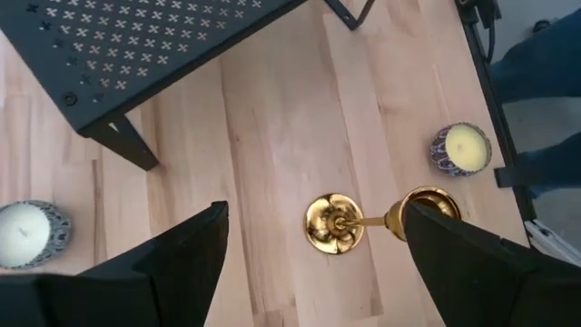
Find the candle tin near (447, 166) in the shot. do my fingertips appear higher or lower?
lower
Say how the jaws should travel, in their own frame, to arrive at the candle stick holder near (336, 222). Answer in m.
0.037m right, 0.113m down and 0.187m forward
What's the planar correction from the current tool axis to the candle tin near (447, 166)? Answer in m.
0.165m right and 0.059m down
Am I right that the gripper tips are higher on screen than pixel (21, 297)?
yes
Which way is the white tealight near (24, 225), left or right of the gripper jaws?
left
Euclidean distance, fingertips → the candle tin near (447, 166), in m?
0.280m
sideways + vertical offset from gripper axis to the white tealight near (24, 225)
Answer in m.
0.254m left and 0.085m down
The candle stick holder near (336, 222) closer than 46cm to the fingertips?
yes
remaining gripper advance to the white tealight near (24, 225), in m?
0.132m
